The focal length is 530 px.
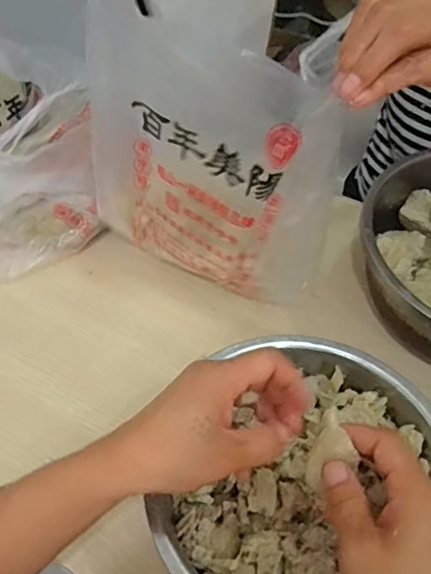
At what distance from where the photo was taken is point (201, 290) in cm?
62.3

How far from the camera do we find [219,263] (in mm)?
542

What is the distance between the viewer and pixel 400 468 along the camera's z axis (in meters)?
0.303

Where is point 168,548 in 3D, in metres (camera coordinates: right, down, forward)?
(-0.032, 0.178, 0.352)

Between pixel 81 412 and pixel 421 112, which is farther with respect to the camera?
pixel 421 112

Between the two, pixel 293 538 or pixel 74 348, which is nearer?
pixel 293 538

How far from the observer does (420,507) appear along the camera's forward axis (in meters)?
0.286

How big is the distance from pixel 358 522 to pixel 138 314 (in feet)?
1.172

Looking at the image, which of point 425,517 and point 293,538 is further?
point 293,538

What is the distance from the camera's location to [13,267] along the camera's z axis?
2.007 feet

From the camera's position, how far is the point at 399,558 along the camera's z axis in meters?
0.276

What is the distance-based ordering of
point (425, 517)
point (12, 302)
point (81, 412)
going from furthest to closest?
point (12, 302)
point (81, 412)
point (425, 517)

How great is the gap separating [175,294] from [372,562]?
1.262ft

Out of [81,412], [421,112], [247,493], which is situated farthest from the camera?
[421,112]

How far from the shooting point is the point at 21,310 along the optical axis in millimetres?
588

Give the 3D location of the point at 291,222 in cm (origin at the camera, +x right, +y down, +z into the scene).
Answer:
(6.4, -5.4, 46.3)

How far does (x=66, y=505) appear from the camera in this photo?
311 mm

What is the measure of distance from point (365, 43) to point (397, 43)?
0.019 m

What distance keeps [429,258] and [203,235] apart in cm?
24.4

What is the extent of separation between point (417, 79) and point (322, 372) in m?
0.238

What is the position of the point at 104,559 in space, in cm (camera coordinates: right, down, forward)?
(-9.6, 23.4, 43.9)

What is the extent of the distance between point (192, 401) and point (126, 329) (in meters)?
0.278

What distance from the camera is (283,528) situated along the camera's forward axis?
1.281 feet
